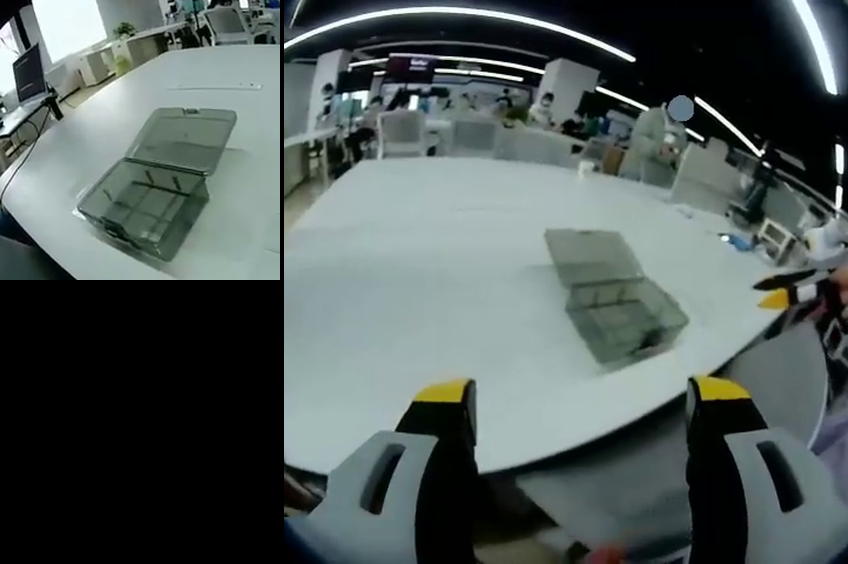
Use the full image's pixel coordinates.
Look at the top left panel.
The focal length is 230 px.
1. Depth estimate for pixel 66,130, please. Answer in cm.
81.1
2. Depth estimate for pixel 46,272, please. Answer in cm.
31.4
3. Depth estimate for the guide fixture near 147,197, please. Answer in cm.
35.8
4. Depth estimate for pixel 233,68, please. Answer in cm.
76.3
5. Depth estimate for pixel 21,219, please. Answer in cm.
46.7
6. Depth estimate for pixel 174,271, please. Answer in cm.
23.5
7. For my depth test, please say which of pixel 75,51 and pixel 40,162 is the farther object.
pixel 75,51
